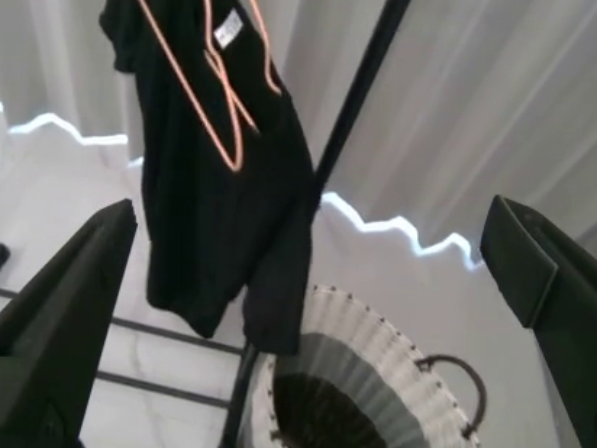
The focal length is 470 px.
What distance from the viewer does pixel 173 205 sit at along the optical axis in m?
0.652

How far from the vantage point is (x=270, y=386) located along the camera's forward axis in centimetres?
70.5

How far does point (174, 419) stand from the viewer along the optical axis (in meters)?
1.081

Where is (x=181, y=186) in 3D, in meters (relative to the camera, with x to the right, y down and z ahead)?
(-0.157, -0.050, 0.622)

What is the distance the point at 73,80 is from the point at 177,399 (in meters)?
0.889

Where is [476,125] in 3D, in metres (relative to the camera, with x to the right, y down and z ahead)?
(0.433, -0.242, 1.168)

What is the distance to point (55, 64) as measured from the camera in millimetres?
1220

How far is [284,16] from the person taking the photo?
1.033 metres

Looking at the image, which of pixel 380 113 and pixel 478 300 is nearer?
pixel 380 113

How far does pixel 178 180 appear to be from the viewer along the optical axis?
616 millimetres

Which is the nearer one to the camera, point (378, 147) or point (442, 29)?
point (442, 29)

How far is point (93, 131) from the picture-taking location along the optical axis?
1.394 meters

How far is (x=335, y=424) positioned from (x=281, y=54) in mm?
858

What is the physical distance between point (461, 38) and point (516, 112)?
23.6cm

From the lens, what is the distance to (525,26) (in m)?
0.959

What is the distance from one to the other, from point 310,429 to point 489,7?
0.962 m

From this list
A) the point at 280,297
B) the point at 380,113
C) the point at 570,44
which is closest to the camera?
the point at 280,297

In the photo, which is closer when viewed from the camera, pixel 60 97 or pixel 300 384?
pixel 300 384

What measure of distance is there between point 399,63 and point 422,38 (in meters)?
0.076

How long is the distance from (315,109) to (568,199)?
0.724 metres

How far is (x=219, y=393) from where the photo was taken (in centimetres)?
113.6

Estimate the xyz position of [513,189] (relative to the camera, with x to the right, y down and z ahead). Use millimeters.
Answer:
(582, -94, 1299)

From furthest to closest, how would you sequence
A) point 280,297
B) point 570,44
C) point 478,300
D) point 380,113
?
point 478,300 > point 380,113 > point 570,44 > point 280,297
